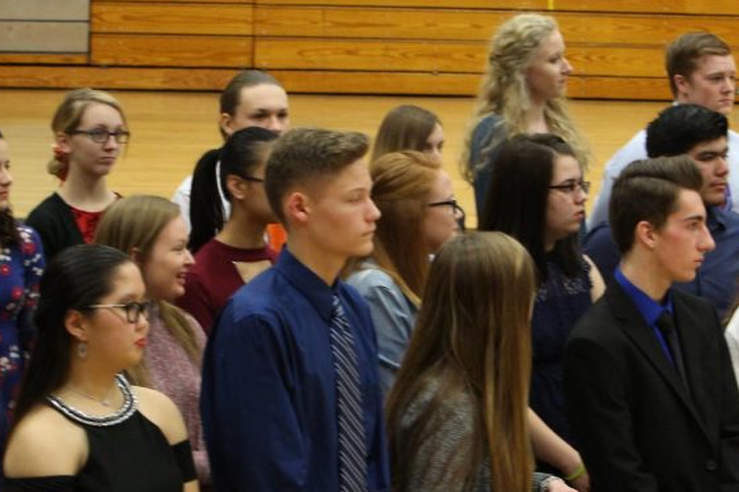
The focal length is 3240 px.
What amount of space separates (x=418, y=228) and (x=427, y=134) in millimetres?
2179

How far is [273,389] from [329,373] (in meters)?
0.21

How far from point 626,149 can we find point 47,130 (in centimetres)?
1176

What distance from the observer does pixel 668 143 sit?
339 inches

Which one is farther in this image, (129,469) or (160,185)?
(160,185)

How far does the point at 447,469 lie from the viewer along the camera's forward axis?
19.6ft

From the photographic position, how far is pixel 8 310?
25.9 ft

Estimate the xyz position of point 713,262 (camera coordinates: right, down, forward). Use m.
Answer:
(0.88, 0.04, 8.32)

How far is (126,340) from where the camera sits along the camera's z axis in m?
5.27

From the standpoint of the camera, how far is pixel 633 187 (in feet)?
22.1

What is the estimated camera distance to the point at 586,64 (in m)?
25.9

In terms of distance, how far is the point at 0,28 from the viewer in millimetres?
25729

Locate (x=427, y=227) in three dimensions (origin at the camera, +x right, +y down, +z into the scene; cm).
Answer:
(12, -4, 685)

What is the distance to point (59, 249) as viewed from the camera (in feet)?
29.1

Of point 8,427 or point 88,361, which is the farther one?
point 8,427

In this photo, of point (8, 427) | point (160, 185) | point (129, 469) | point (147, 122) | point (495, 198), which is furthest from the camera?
point (147, 122)

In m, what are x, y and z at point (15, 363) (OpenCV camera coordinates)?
(-0.87, 0.29, 7.94)

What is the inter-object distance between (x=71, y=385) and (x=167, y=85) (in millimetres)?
20874

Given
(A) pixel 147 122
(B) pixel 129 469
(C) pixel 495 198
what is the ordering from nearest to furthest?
(B) pixel 129 469 < (C) pixel 495 198 < (A) pixel 147 122

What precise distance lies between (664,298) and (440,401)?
31.5 inches

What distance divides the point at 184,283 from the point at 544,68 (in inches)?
134

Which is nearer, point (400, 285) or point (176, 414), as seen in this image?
point (176, 414)

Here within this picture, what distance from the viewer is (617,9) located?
25978 mm
